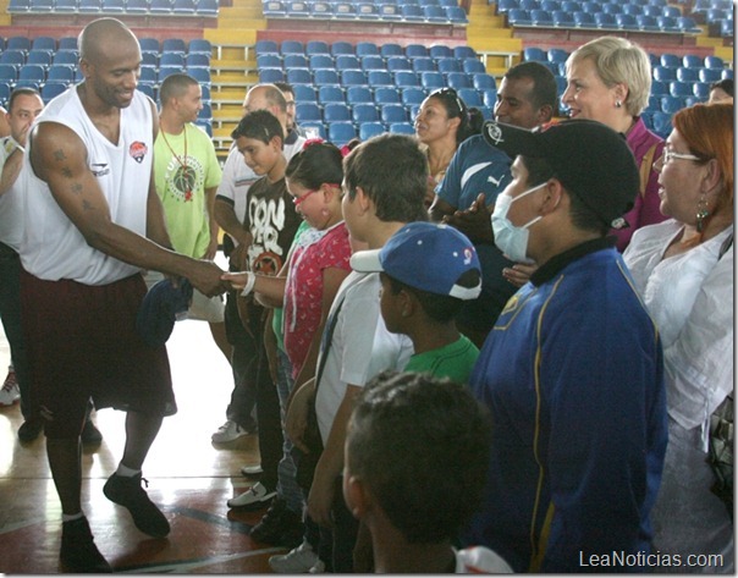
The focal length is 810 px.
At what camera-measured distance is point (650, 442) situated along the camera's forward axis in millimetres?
1493

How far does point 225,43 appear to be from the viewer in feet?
43.0

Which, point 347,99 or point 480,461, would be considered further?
point 347,99

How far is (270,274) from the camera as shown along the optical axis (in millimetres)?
3363

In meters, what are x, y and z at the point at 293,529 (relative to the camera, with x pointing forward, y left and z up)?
(2.87, 0.27, -0.86)

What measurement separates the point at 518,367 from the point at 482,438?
0.64 feet

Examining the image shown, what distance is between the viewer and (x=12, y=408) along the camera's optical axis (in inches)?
169

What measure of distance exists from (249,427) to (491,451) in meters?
2.70

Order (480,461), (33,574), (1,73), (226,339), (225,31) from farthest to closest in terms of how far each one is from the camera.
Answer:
(225,31)
(1,73)
(226,339)
(33,574)
(480,461)

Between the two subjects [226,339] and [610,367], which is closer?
[610,367]

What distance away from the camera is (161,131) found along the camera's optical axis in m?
4.26

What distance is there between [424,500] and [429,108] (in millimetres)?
2377

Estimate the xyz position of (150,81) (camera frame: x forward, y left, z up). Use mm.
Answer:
(11328, 3061, 2915)

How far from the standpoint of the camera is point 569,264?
4.72ft

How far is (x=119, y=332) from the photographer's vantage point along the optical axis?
2846mm

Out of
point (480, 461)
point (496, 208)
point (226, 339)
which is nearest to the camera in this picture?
point (480, 461)

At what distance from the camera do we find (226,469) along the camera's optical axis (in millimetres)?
3586

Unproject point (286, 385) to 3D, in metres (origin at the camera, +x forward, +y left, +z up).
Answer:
(2.81, 0.29, -0.34)

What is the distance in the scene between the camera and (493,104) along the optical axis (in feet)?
38.7

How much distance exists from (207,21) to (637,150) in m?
12.2

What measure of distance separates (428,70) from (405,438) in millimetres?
12318

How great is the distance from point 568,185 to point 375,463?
24.2 inches

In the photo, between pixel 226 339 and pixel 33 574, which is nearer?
pixel 33 574
